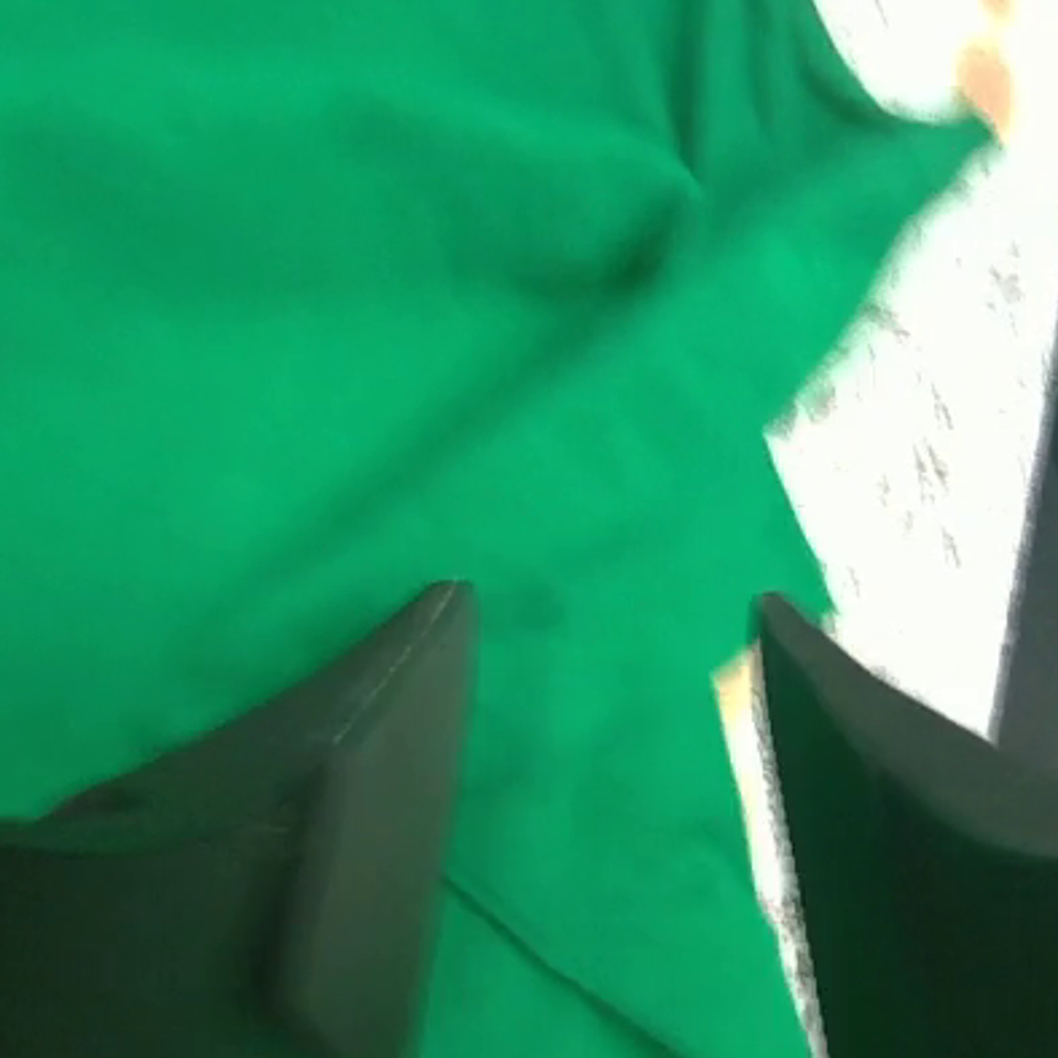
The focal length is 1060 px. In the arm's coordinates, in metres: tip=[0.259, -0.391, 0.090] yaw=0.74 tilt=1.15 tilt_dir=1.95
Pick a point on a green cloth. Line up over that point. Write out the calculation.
Green cloth: at (302, 224)
Going straight down, the gripper lands at: (387, 614)
Offset right in the image ≈ -0.022 m
Offset up in the image ≈ 0.073 m
Image right, in the arm's axes = (cos(yaw), sin(yaw)) = (cos(0.74), sin(0.74)) = (0.738, 0.674)
Image up, in the arm's axes = (-sin(yaw), cos(yaw)) = (-0.674, 0.738)
Move = offset right × image right + offset up × image up = -0.022 × (0.738, 0.674) + 0.073 × (-0.674, 0.738) = (-0.065, 0.039) m
New position = tip + move = (0.259, -0.391) + (-0.065, 0.039) = (0.194, -0.352) m
Distance to move = √((-0.065)² + 0.039²) = 0.076 m
Already lined up (within 0.02 m)? 0.076 ≥ 0.02, so no
